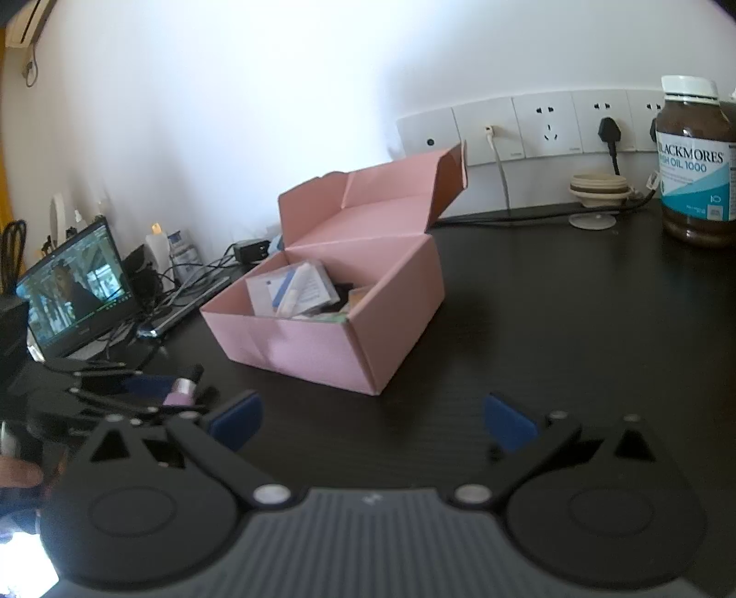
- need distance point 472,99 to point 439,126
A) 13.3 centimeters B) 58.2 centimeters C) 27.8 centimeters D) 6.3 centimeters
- D
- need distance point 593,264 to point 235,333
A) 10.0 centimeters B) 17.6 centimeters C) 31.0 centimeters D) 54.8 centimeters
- C
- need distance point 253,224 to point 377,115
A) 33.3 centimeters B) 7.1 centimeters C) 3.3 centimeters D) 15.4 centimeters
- A
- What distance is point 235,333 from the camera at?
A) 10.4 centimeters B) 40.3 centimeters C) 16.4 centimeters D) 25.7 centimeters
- D
